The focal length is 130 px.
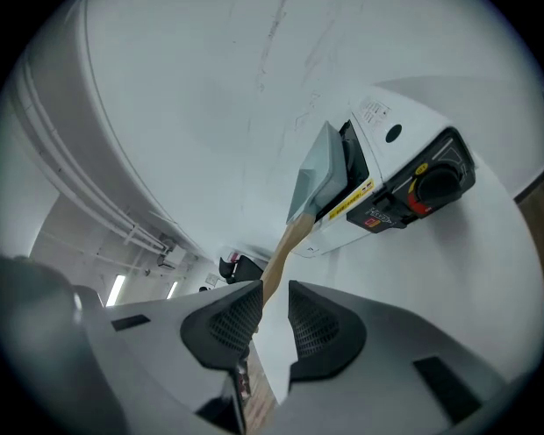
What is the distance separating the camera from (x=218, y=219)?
107.9cm

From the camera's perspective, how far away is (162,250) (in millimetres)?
2746

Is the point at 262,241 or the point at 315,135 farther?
the point at 262,241

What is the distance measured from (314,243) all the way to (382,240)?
121 mm

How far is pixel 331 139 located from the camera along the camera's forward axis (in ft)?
0.670

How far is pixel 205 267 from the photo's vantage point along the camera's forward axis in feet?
16.844

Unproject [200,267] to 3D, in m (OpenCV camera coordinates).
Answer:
(-3.012, 2.077, 5.048)

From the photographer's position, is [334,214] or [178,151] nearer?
[334,214]

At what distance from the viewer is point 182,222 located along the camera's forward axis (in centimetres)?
165.2

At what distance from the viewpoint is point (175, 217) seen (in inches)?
62.35

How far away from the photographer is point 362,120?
0.172m

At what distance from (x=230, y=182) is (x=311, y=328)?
640mm

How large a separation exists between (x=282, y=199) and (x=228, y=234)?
91.8 centimetres

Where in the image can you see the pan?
(312,173)

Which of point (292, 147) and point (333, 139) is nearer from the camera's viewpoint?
point (333, 139)

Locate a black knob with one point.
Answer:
(432,181)

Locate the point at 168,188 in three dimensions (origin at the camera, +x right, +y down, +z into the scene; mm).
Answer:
(-826, -234, 907)

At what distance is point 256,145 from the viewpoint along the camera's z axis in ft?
1.337

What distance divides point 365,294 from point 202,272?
6.096m
